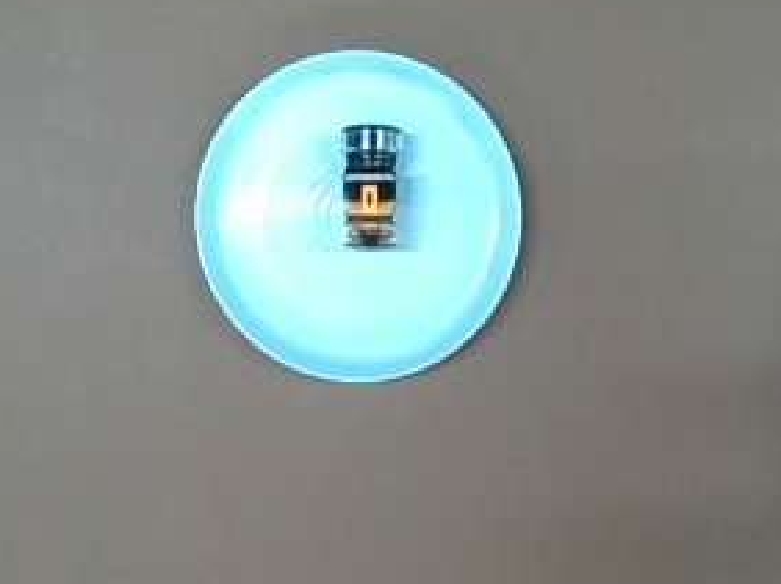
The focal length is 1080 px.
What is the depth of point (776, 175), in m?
0.615
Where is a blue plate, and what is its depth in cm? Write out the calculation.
Location: (353, 316)
Endpoints: (357, 51), (357, 380)
Apparent size = 380 - 51 = 329 px
Actual size ≈ 18.6 cm
Distance = focal length × actual size / apparent size = 1080 × 18.6 / 329 = 61.1 cm
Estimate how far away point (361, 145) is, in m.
0.594
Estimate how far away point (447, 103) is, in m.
0.603
